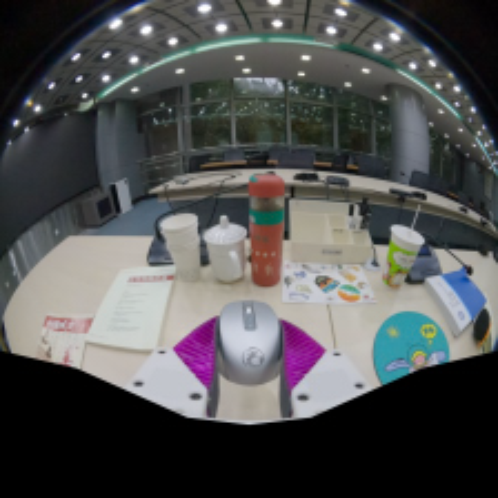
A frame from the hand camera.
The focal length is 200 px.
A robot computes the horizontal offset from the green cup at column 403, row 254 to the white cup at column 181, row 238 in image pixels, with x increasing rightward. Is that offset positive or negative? negative
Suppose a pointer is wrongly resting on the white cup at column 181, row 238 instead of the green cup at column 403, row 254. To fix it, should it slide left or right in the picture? right
